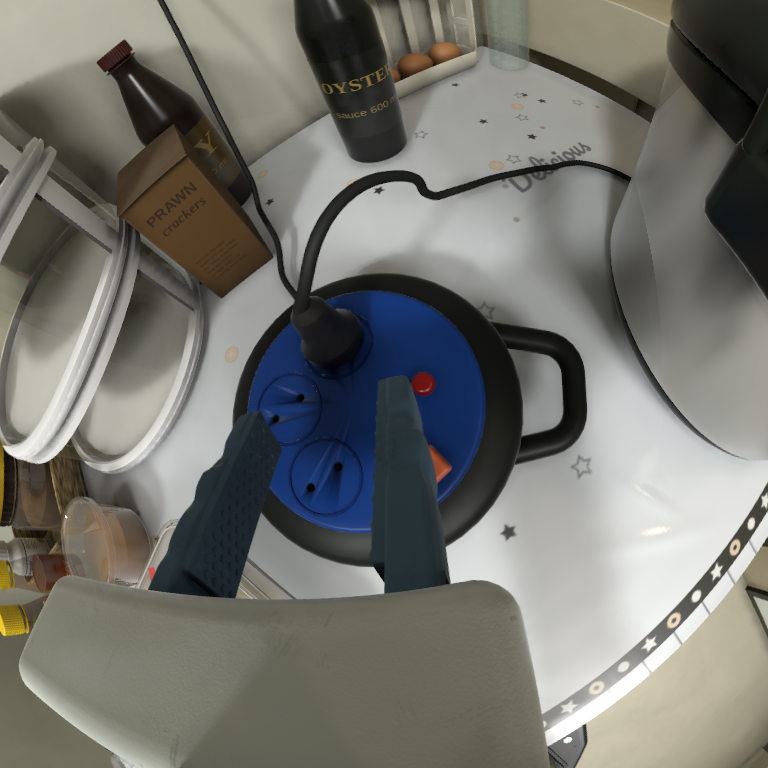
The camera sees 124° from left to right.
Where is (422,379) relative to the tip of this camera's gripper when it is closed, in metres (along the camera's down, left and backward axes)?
(-0.010, -0.019, -0.040)

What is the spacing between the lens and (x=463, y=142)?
0.324 m

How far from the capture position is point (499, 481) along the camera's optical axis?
0.168 meters

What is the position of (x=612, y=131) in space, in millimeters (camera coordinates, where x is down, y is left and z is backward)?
(-307, -278, -290)

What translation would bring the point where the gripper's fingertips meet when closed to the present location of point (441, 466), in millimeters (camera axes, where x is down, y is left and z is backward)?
(29, -26, -19)

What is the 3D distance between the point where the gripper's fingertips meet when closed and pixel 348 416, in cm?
5.2

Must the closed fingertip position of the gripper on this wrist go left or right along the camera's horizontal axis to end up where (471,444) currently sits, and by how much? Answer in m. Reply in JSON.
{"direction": "right", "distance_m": 0.042}

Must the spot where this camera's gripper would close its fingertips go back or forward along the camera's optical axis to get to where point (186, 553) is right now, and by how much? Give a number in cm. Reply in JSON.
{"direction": "back", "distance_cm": 5.7}

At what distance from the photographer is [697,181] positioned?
9.7cm

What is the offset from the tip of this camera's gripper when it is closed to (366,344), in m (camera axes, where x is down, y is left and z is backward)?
(-0.029, 0.010, -0.056)

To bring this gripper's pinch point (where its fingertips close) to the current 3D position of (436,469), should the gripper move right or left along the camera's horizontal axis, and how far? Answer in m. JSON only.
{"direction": "right", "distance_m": 0.023}

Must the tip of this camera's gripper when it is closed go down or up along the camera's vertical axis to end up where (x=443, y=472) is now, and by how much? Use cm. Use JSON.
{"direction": "down", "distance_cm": 3.2}

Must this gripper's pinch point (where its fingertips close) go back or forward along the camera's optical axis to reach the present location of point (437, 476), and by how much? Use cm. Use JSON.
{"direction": "forward", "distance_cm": 1.9}

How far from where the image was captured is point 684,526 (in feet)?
0.601

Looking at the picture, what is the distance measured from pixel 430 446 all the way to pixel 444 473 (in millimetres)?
14

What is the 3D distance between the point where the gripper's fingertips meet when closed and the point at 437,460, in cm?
4.1

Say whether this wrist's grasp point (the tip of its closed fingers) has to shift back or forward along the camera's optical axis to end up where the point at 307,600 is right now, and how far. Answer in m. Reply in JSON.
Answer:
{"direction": "back", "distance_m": 0.083}

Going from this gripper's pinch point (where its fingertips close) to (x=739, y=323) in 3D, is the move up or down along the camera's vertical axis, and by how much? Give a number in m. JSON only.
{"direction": "up", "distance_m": 0.036}
